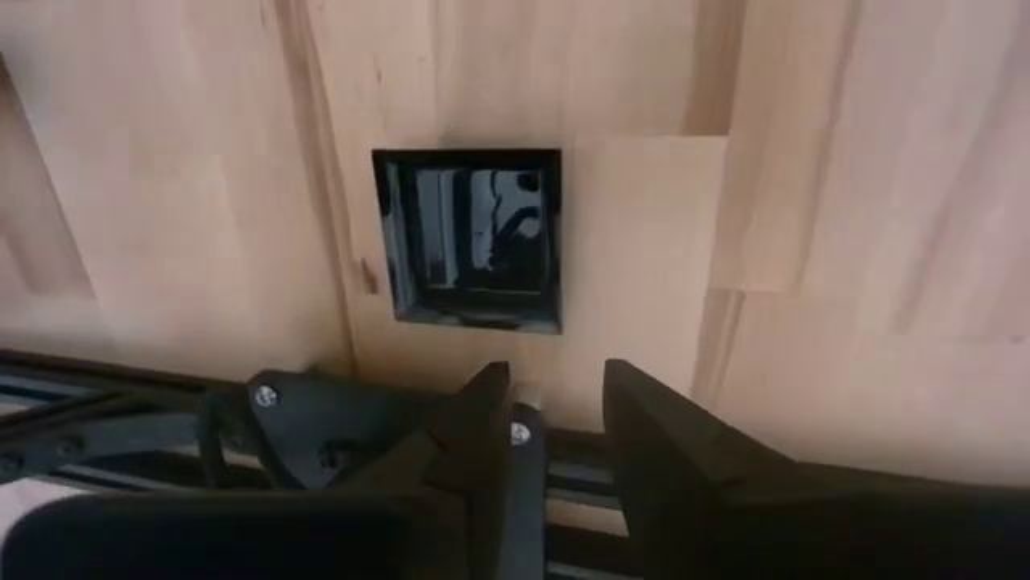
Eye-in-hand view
How wide do my fingers need to spread to hold the small square plate? No need to be exact.

6 cm

